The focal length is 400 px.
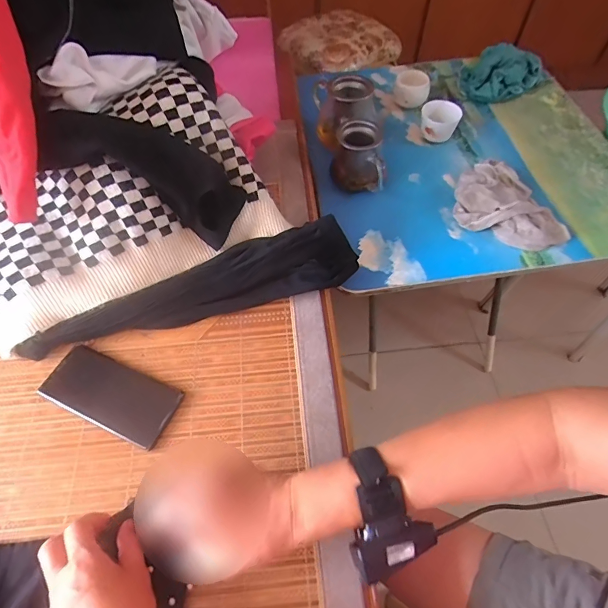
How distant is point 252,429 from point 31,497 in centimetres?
23.6

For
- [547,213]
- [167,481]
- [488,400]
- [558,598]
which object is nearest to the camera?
[167,481]

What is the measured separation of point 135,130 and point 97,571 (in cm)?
48.0

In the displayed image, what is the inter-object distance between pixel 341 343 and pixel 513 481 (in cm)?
85.0

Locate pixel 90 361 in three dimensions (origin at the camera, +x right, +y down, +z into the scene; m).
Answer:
(-0.259, 0.070, 0.480)

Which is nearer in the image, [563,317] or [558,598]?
[558,598]

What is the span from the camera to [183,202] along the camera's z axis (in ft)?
1.716

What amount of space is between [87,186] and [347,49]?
3.163 feet

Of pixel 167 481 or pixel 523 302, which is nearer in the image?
pixel 167 481

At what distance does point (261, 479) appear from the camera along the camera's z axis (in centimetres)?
33.2

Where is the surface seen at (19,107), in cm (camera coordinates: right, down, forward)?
(-30.4, -20.9, 42.3)

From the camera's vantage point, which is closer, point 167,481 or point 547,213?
point 167,481

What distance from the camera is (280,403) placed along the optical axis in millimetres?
456

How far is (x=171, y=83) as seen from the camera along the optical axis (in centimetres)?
52.1

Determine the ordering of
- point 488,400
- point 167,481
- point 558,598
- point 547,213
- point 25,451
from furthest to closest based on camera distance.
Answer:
point 488,400, point 547,213, point 25,451, point 558,598, point 167,481

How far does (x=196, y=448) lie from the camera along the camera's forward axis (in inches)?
13.21

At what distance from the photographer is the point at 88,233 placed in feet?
1.659

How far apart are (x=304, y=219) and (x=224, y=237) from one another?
0.140 metres

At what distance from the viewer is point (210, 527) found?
0.317 m

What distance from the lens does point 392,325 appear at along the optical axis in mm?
1192

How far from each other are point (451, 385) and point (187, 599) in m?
1.037

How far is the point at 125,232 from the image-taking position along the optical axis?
0.511m

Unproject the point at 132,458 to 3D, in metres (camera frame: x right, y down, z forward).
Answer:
(-0.185, 0.167, 0.428)
